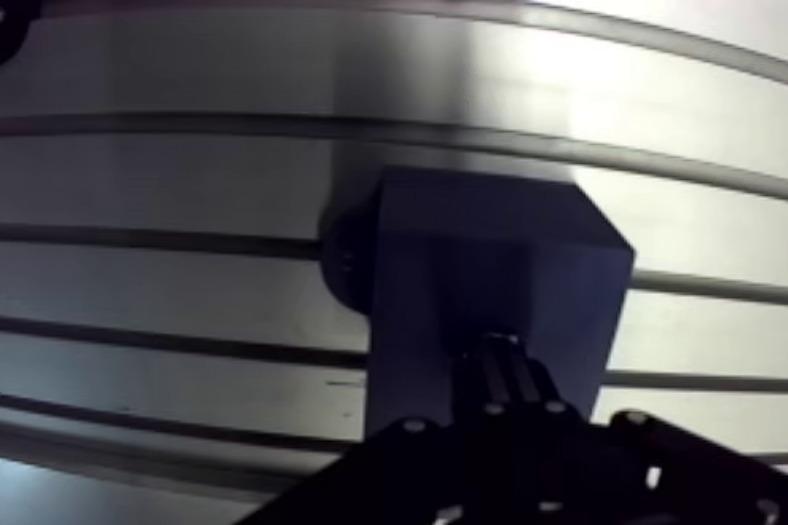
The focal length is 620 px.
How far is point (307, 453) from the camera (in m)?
0.294
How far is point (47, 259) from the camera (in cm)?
24.8
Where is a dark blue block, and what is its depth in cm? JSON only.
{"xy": [504, 259], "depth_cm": 16.6}
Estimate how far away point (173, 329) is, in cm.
26.2
